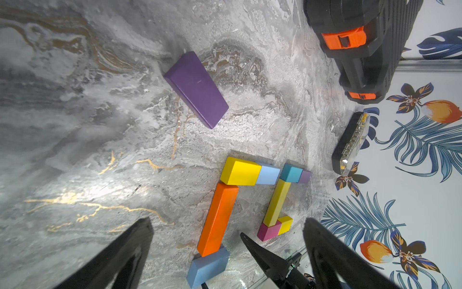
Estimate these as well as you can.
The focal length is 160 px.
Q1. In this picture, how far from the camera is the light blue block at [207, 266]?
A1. ~0.221 m

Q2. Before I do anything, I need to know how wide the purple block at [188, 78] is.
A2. ~0.030 m

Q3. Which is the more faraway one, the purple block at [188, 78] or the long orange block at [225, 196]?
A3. The long orange block

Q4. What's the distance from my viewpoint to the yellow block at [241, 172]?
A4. ~0.207 m

